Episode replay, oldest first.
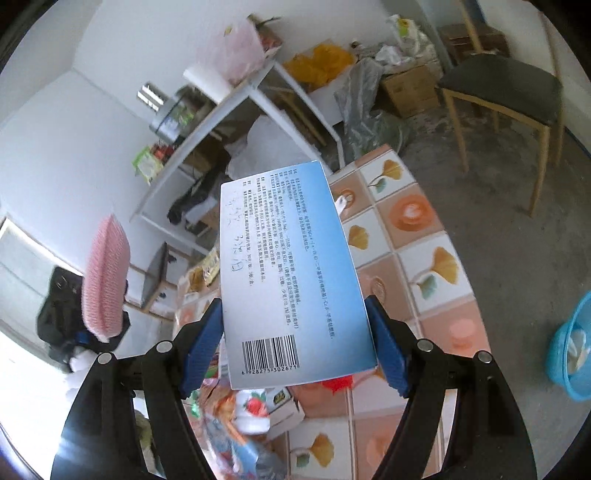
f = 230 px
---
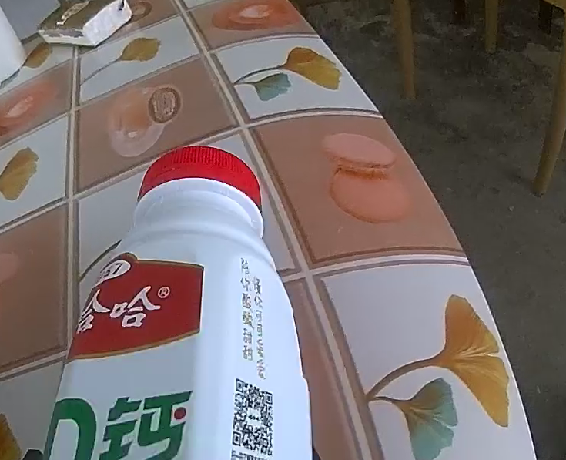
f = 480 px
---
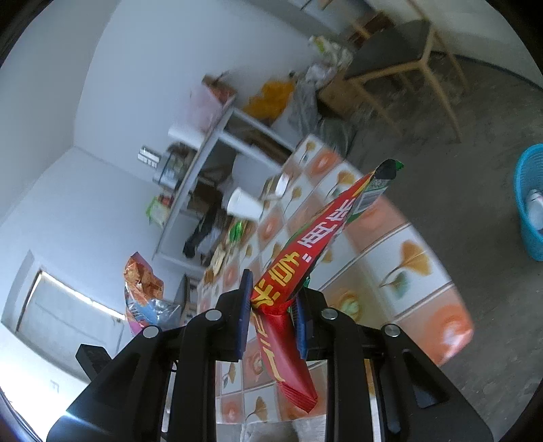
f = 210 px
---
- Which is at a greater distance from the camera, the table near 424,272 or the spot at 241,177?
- The spot at 241,177
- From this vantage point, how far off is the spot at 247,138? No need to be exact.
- 171 centimeters
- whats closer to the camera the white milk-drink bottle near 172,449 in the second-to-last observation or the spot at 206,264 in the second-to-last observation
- The white milk-drink bottle near 172,449 in the second-to-last observation
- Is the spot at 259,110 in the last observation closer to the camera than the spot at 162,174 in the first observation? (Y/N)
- N
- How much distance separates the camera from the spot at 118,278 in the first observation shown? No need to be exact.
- 13 centimeters
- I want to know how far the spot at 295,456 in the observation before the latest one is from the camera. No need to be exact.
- 9 centimeters
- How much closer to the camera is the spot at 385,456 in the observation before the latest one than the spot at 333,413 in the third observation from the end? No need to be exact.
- 9 centimeters
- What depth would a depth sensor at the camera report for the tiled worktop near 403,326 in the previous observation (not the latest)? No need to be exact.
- 16 centimeters
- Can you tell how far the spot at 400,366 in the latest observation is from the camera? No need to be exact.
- 5 centimeters
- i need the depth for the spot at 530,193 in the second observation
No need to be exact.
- 80 centimeters
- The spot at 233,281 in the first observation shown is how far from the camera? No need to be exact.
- 11 centimeters
